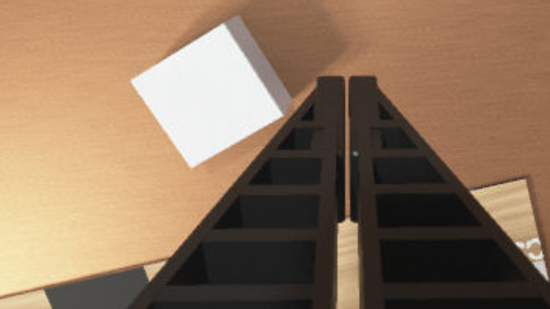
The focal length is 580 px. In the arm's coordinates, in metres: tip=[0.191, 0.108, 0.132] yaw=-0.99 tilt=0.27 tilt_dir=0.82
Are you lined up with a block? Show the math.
Block: at (214, 92)
Spot straight below the gripper: (359, 49)
Gap right in the picture ≈ -0.054 m
Gap up in the picture ≈ -0.013 m
Picture right, in the arm's axes = (cos(yaw), sin(yaw)) = (cos(-0.99), sin(-0.99)) = (0.549, -0.836)
Picture up, in the arm's axes = (-sin(yaw), cos(yaw)) = (0.836, 0.549)
Move = gap right × picture right + gap up × picture up = -0.054 × (0.549, -0.836) + (-0.013) × (0.836, 0.549) = (-0.041, 0.038) m
Goal = tip + move = (0.191, 0.108) + (-0.041, 0.038) = (0.150, 0.146) m
Distance to move = √((-0.041)² + 0.038²) = 0.056 m
Lined up (within 0.02 m)? 0.056 ≥ 0.02, so no
